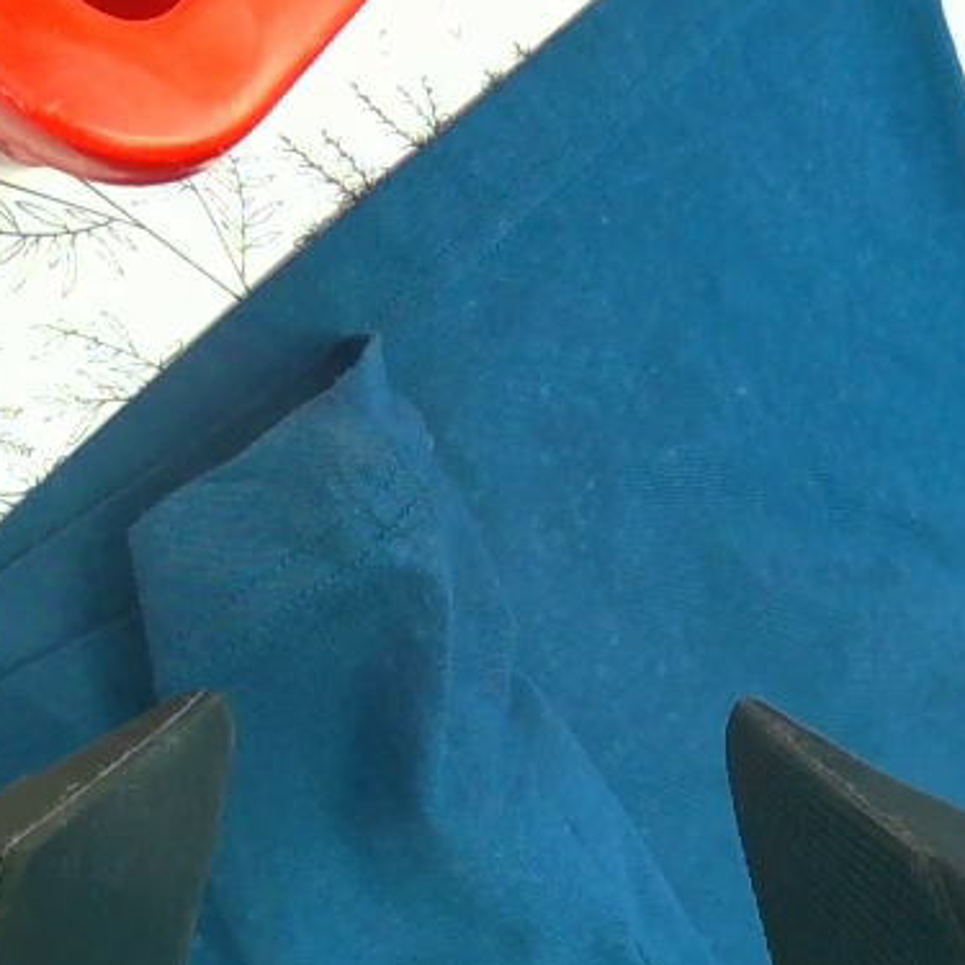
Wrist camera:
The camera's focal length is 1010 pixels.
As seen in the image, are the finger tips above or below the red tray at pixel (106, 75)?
below

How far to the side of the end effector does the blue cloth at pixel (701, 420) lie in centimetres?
right: 5.5

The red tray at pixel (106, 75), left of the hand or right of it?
left

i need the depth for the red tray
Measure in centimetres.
10.5

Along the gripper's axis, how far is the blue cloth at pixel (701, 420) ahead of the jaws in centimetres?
10.9

